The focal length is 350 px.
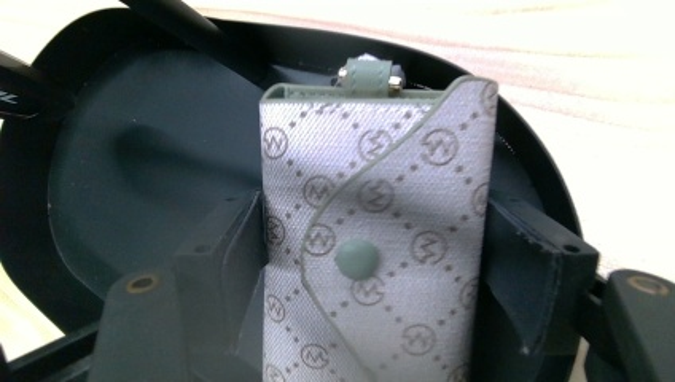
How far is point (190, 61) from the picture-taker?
190 millimetres

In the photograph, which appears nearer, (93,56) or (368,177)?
(368,177)

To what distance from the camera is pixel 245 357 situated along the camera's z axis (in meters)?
0.146

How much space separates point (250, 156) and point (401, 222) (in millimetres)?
102

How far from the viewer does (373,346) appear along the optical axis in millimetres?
87

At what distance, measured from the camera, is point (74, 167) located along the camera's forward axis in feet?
0.721

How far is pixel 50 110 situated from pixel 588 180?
0.879 feet

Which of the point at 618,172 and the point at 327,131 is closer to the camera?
the point at 327,131

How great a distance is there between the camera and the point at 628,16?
11.2 centimetres

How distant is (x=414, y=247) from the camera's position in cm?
8.1

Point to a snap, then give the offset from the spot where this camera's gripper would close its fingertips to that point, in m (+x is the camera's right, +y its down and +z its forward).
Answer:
(357, 260), offset (-0.004, 0.010, -0.031)

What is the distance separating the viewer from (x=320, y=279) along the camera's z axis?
8.5 centimetres

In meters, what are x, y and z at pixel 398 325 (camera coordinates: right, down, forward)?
(0.015, 0.033, 0.085)

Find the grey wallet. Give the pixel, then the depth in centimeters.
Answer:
[373, 207], 8.0 centimeters

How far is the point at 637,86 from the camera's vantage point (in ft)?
0.355

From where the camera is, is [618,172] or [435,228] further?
[618,172]

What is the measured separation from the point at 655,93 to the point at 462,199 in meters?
0.082

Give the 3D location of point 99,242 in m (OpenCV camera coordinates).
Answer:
(-0.138, 0.030, 0.200)

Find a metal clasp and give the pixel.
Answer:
[395, 81]

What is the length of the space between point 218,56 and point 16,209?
168 mm
